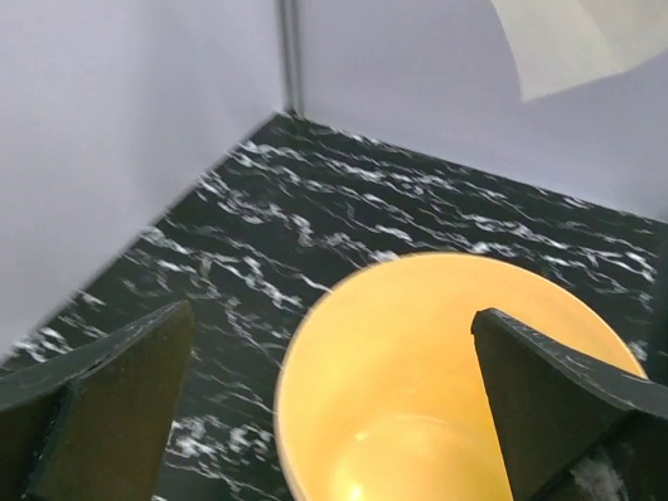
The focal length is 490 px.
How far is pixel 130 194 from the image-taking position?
706 mm

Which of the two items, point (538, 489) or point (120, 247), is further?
point (120, 247)

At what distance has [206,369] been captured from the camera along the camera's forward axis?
59.2 centimetres

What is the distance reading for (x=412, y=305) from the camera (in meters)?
0.411

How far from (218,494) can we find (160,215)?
44.3cm

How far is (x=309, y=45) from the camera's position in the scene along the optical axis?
90.7 centimetres

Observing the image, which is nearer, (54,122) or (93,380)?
(93,380)

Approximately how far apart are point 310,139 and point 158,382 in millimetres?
829

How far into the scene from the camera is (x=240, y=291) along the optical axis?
673mm

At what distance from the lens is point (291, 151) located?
0.890 meters

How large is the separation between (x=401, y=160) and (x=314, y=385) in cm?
57.2

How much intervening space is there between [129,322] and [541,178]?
0.676 metres

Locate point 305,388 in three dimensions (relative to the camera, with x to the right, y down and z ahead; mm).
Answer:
(-21, 100, 356)

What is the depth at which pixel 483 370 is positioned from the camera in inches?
5.58

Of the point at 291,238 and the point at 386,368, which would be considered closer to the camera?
the point at 386,368

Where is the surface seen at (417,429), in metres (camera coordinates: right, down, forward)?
(0.090, 0.193, 0.523)

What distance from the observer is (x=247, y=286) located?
679 mm
